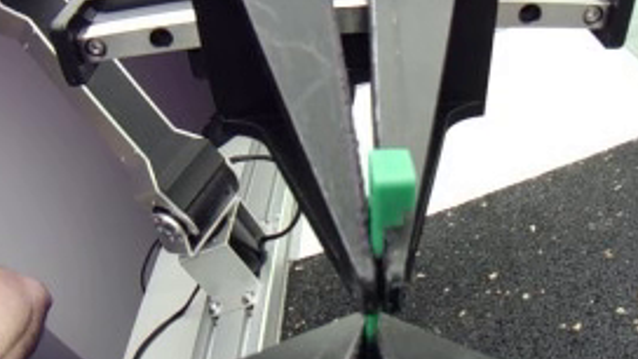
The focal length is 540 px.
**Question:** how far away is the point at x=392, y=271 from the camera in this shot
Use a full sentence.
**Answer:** In camera coordinates, the point at x=392, y=271 has a depth of 0.073 meters.

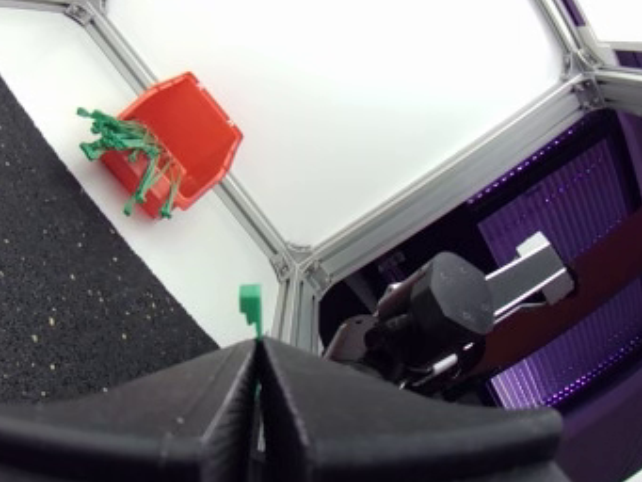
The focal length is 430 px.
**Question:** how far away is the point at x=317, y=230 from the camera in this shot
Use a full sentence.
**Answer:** In camera coordinates, the point at x=317, y=230 has a depth of 0.854 meters.

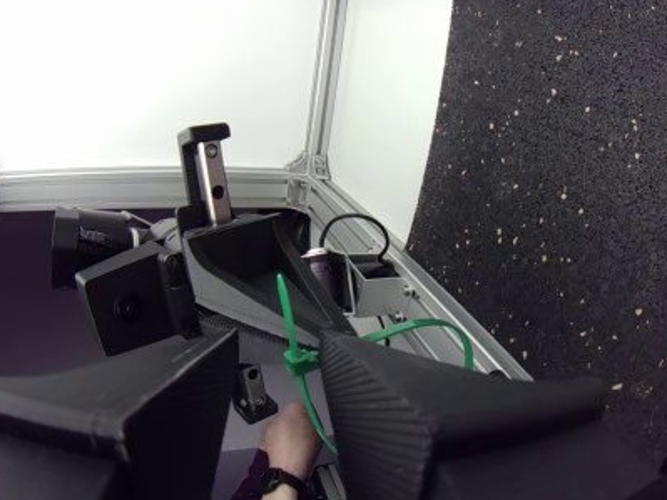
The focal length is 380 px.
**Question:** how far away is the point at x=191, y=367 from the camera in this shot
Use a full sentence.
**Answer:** In camera coordinates, the point at x=191, y=367 has a depth of 0.064 meters.

